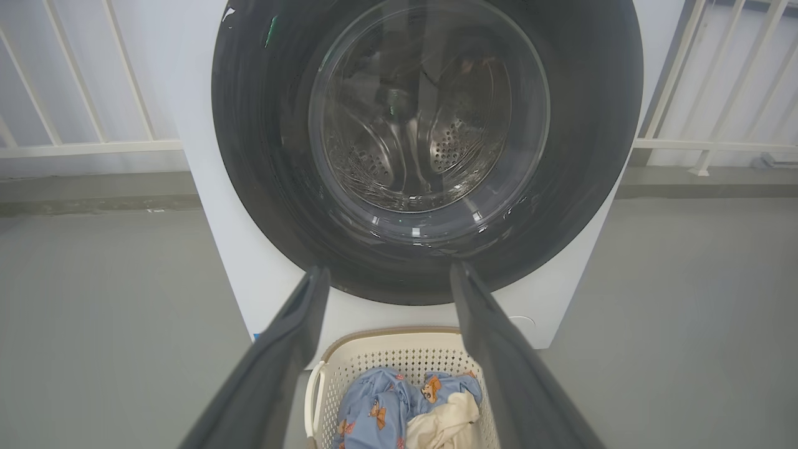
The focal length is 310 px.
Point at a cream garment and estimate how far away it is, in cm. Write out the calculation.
Location: (441, 429)
Opposite edges: (411, 420), (476, 420)
Span in pixels = 476 - 411 = 65 px
True span ≈ 10.1 cm
Distance = focal length × true span / span in pixels = 310 × 10.1 / 65 = 48.2 cm
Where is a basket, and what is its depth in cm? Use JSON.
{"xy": [416, 350], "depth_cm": 54.7}
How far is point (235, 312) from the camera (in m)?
0.720
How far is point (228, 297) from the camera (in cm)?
76.4
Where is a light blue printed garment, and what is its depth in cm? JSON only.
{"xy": [383, 401], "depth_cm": 47.5}
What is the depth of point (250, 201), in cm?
36.6
